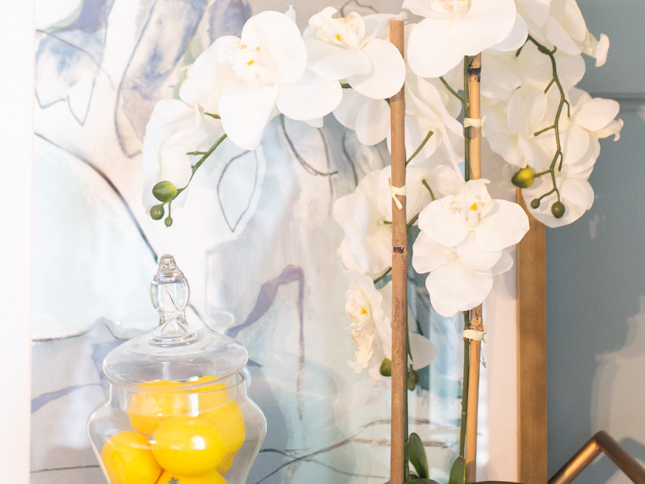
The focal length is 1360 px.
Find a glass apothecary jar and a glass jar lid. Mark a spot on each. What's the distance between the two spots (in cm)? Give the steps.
Glass apothecary jar: pixel (172, 465), depth ≈ 108.9 cm
Glass jar lid: pixel (174, 340), depth ≈ 114.6 cm
Difference across the image ≈ 9.4 cm
Depth difference = 114.6 - 108.9 = 5.7 cm
Straight-line distance = √(difference across the image² + depth difference²) = √(9.4² + 5.7²) = 11.0 cm
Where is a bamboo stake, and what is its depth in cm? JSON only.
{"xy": [399, 284], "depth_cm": 109.1}
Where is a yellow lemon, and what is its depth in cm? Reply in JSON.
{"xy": [172, 400], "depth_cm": 110.3}
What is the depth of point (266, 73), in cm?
104.3
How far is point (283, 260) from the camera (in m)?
1.29
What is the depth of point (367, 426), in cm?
129.1
